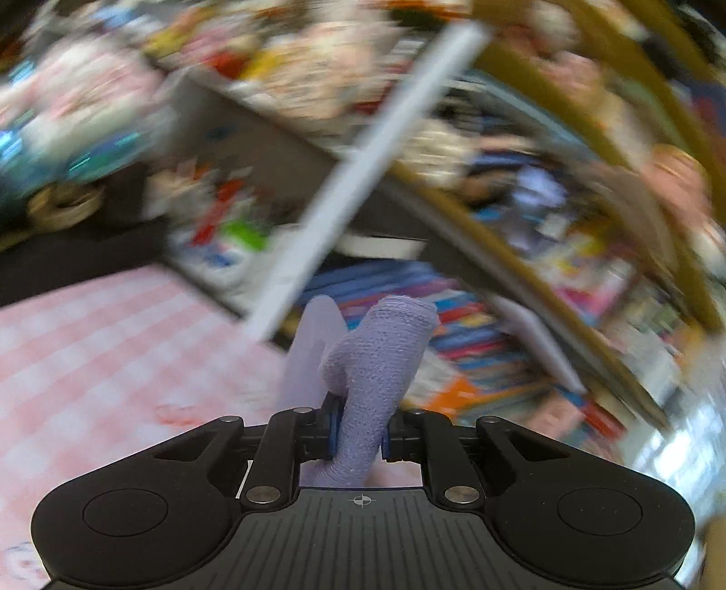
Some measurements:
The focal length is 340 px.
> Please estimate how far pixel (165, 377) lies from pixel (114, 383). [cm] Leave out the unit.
6.2
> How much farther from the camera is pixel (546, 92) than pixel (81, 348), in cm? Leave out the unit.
17.3
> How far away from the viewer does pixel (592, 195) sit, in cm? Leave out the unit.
50.3
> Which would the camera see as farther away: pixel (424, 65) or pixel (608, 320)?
pixel (608, 320)
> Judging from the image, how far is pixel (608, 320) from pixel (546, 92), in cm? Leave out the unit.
48.1
